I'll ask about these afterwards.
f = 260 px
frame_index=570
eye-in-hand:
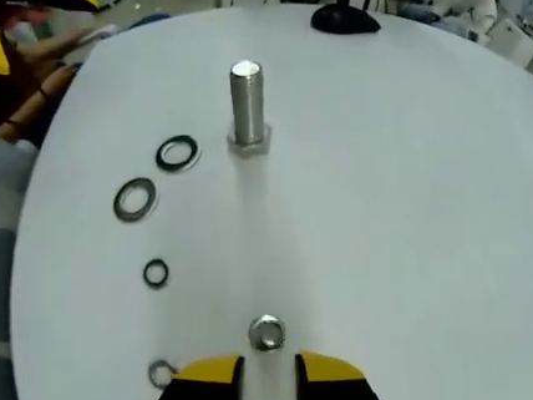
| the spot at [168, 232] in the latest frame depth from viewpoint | 16.1 cm. |
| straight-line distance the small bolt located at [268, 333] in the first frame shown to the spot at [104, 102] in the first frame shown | 27.7 cm. |
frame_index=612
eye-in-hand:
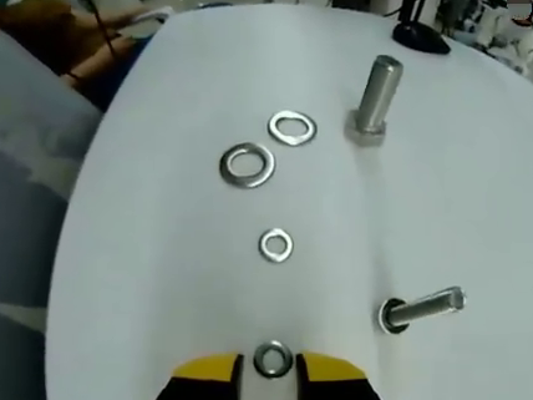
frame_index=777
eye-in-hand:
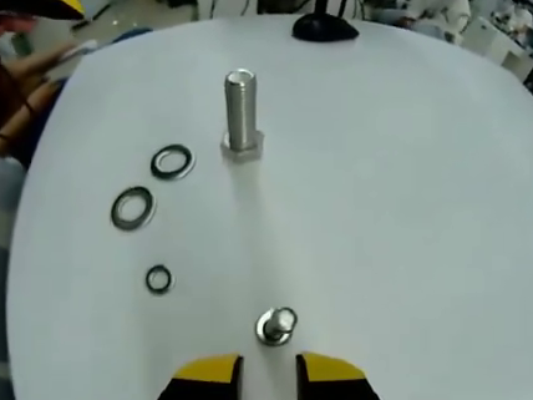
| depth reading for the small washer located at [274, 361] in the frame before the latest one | 11.3 cm. |
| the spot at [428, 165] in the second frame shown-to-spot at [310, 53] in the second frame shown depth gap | 8.0 cm. |
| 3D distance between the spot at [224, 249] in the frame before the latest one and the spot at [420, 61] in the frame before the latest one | 34.1 cm. |
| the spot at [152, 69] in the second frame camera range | 25.1 cm. |
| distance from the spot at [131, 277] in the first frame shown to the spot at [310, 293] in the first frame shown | 11.2 cm. |
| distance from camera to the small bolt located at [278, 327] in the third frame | 13.3 cm. |
